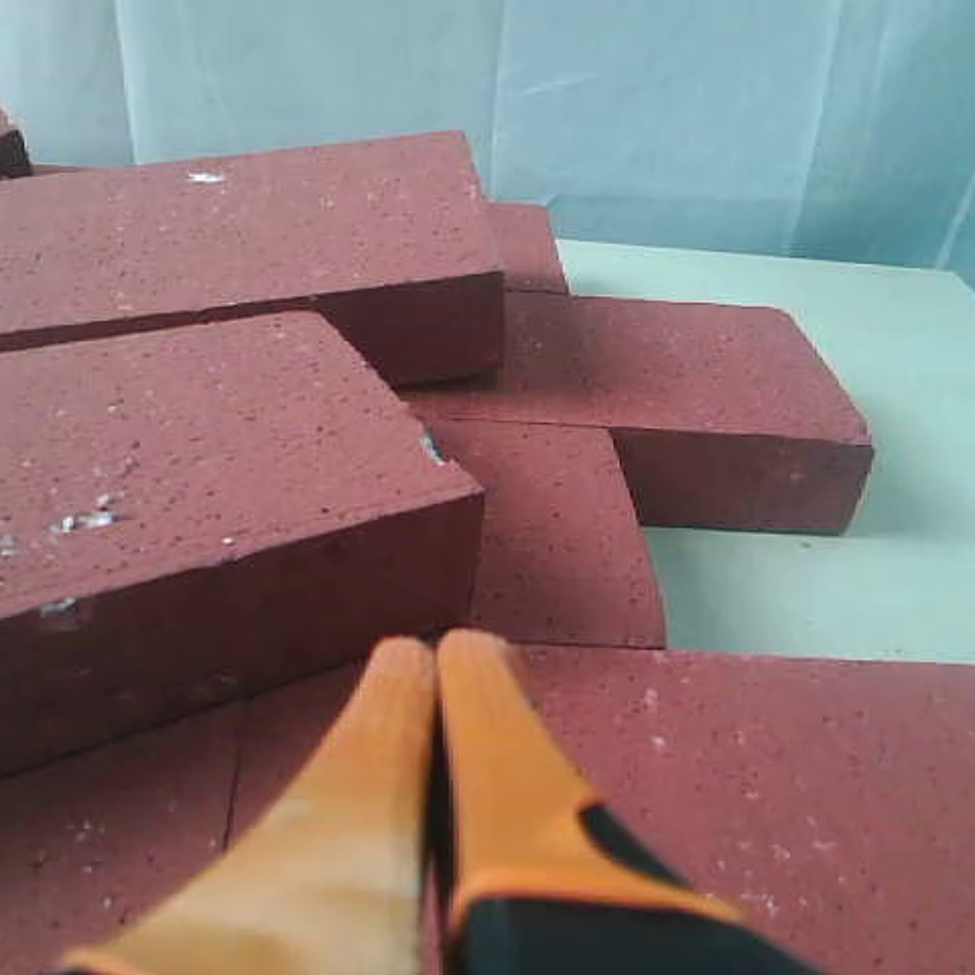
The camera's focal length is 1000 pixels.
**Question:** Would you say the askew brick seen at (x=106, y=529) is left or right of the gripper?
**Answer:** Looks like left.

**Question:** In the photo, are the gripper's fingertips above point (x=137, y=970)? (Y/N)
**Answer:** Y.

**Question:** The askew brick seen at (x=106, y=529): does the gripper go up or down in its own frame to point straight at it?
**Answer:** Go down.

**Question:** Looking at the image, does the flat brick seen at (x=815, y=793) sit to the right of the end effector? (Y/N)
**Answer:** Y

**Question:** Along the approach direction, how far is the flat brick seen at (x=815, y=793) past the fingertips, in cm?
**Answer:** Approx. 12 cm.

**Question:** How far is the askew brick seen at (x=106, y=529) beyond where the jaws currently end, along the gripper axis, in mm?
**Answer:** 125 mm ahead.

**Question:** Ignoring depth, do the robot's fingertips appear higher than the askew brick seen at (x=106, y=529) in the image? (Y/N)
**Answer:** N.

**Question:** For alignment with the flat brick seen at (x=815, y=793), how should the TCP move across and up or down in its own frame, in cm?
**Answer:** The gripper should go 10 cm right and 11 cm down.

